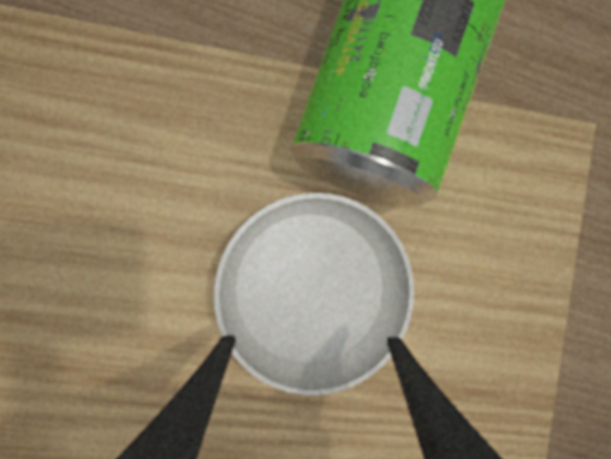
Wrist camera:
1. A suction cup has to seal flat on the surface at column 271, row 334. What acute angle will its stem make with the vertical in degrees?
0 deg
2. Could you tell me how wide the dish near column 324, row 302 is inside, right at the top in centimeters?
8.9 cm
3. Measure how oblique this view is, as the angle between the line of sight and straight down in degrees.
8 deg
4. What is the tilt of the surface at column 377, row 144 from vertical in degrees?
81 deg
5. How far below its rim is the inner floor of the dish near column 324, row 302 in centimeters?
2.0 cm
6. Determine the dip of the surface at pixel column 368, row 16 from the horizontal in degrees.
45 deg
